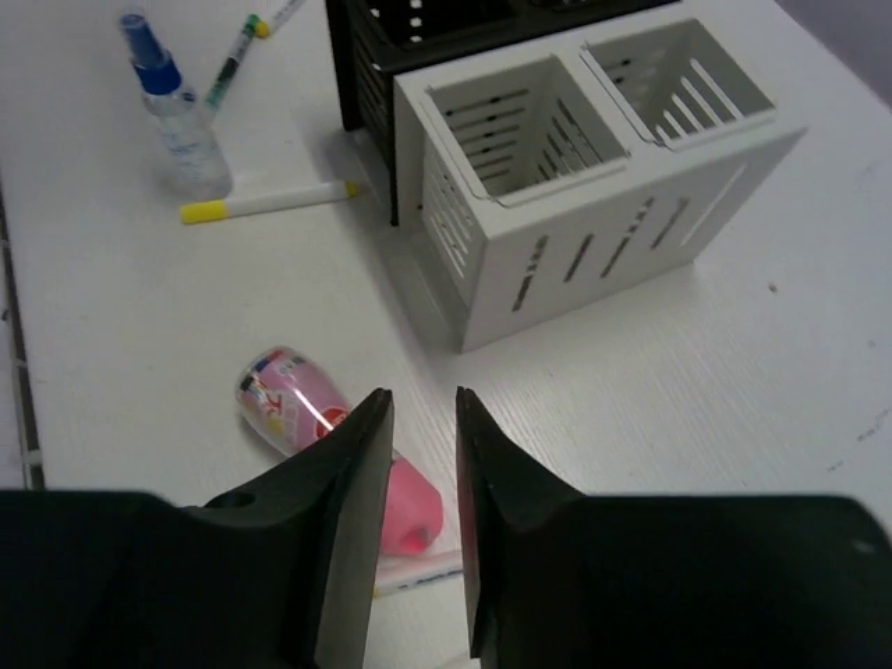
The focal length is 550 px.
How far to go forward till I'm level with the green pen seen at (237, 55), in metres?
Approximately 0.390 metres
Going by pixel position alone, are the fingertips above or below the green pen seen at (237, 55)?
Below
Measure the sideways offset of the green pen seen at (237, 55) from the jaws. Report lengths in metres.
Left: 0.171 metres
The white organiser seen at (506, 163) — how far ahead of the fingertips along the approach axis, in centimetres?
Approximately 23.1 centimetres
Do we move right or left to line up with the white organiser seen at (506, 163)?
Right
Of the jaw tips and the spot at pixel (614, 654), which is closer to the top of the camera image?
The jaw tips
